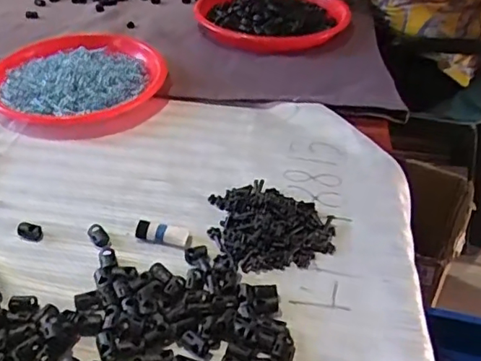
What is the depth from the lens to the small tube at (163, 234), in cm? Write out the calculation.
Opposite edges: (136, 228), (191, 239)
Real size parallel to the image plane ≈ 5.1 cm
Size in pixels = sqrt((191 - 136)^2 + (239 - 228)^2) = 56 px
Focal length ≈ 520 px
Distance = focal length * real size / size in pixels = 520 * 5.1 / 56 = 47.4 cm
